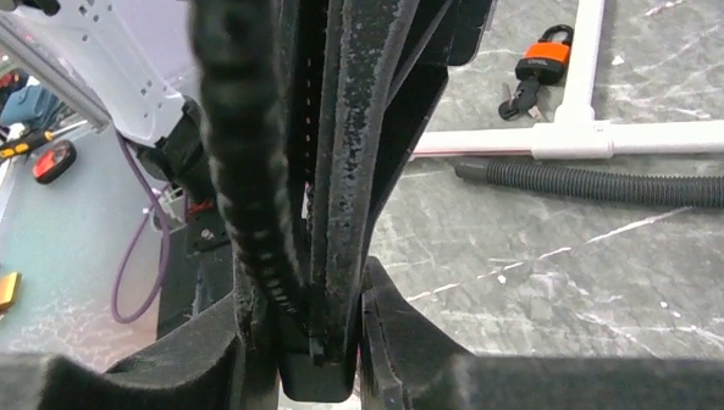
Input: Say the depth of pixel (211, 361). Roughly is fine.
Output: about 7 cm
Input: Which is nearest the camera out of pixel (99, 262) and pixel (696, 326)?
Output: pixel (696, 326)
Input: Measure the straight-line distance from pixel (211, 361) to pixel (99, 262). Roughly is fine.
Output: about 72 cm
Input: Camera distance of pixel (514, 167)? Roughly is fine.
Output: about 50 cm
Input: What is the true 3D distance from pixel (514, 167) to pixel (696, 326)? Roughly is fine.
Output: about 19 cm
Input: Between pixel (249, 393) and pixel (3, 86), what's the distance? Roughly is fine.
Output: about 158 cm
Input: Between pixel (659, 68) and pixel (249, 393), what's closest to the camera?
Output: pixel (249, 393)
